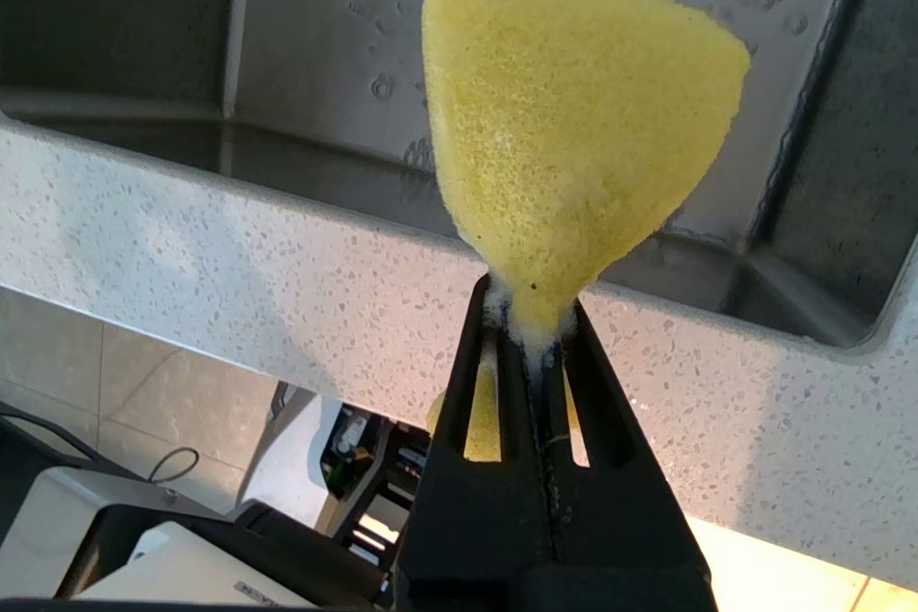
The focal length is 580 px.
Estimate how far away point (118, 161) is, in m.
0.327
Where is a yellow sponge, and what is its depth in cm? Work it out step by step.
Location: (583, 76)
Edge pixels: (436, 167), (706, 167)
Apparent size = 706 - 436 = 270 px
Real size ≈ 4.7 cm
Depth = focal length * real size / apparent size = 580 * 4.7 / 270 = 10.1 cm
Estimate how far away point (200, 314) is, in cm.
33.7
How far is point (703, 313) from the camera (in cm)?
27.4
